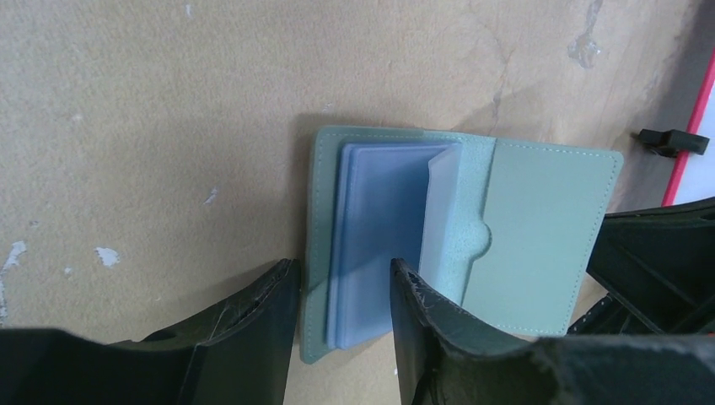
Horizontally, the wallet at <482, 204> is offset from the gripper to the right.
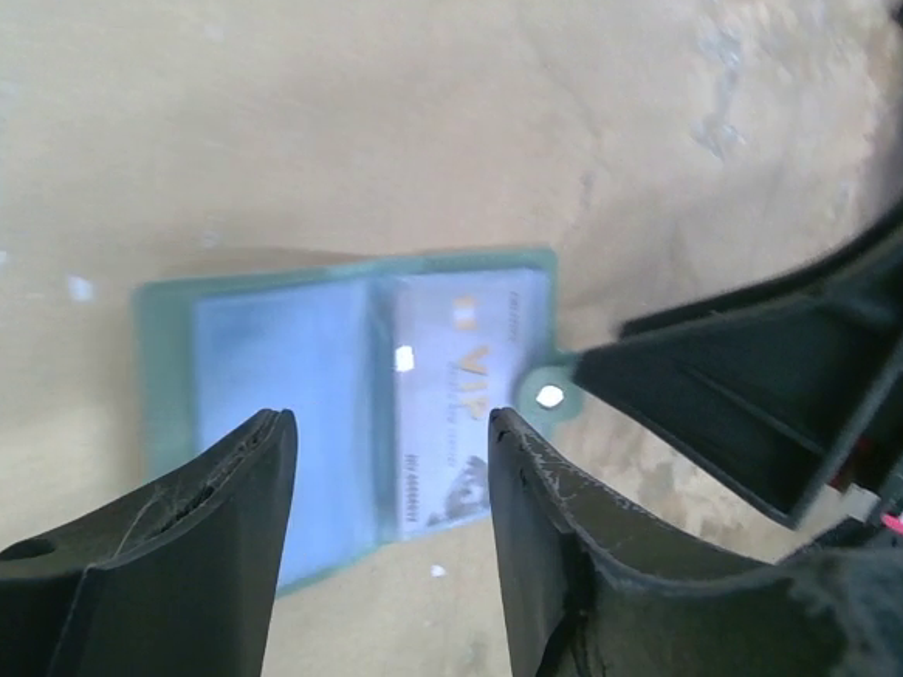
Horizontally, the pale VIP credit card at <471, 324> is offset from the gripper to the right.
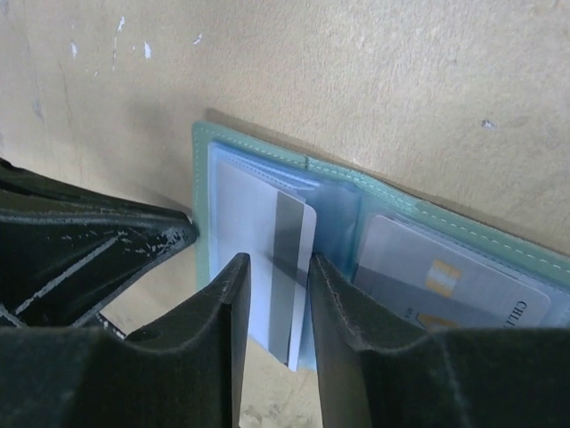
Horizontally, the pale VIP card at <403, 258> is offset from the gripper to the right.
